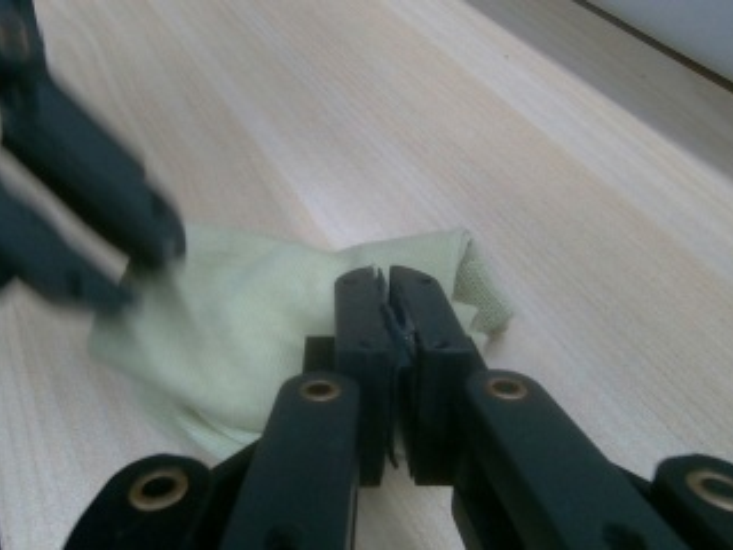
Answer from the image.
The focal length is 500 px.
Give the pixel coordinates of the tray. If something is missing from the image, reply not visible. not visible
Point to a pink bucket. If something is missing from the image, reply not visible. not visible
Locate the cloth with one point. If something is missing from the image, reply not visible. [253, 310]
